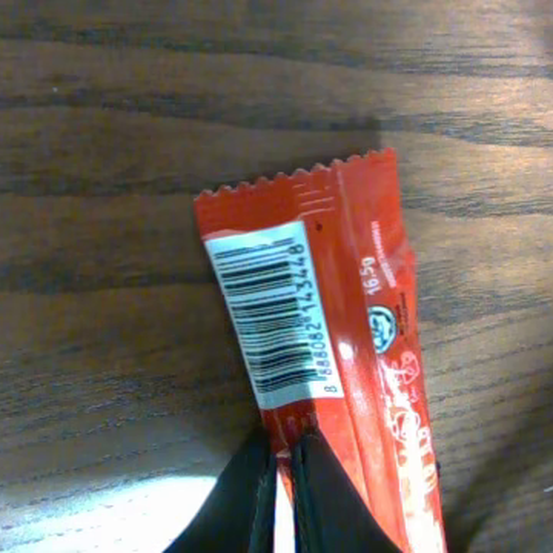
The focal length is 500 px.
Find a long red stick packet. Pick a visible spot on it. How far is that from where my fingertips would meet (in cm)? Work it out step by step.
Where the fingertips would meet: pixel (271, 453), depth ≈ 9.5 cm
Long red stick packet: pixel (301, 231), depth ≈ 8.1 cm
Ahead = object depth - fingertip depth = 8.1 - 9.5 = -1.4 cm
Right of the fingertips ≈ 0.5 cm
Down from the fingertips ≈ -4.1 cm
Total distance = √(ahead² + right² + down²) = √((-1.4)² + 0.5² + (-4.1)²) = 4.4 cm
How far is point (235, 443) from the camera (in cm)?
9.4
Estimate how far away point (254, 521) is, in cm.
6.8
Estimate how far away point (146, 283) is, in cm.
8.0
